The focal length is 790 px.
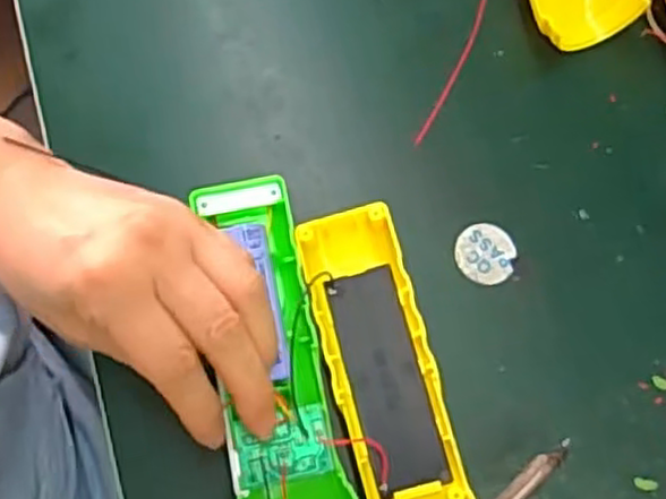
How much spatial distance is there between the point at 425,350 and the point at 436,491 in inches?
2.18

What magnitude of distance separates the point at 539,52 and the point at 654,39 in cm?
5.5

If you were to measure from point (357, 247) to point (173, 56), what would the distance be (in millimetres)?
129

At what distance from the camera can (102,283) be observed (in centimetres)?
26.2

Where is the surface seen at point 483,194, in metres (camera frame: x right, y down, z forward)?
(0.069, -0.026, 0.368)

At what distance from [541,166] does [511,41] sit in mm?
65

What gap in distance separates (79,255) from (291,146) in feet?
0.437

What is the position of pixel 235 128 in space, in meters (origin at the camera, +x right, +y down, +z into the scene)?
(-0.046, -0.058, 0.370)

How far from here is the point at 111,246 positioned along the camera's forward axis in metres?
0.266

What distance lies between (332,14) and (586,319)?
0.614ft

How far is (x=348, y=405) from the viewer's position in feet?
1.076

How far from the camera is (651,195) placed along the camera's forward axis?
371mm

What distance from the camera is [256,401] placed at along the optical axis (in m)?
0.289

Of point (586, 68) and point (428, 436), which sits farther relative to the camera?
point (586, 68)

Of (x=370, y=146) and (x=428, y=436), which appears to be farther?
(x=370, y=146)

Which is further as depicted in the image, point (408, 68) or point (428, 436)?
point (408, 68)

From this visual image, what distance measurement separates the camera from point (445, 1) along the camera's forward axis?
38.9 centimetres

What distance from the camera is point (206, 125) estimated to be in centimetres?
36.9

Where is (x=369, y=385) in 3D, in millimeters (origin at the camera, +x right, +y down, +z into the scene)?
(15, 57, 342)

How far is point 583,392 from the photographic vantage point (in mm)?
351

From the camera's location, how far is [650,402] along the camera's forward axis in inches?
13.84
